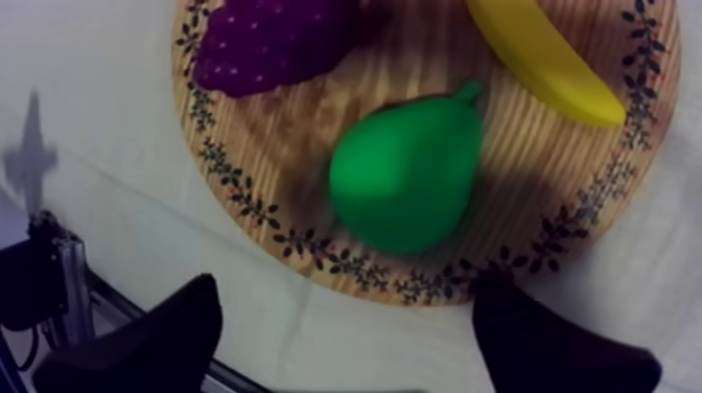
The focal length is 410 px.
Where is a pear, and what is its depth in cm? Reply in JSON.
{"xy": [408, 172], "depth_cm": 16.5}
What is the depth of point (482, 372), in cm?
23.4
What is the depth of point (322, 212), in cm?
23.7
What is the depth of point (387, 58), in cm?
21.0
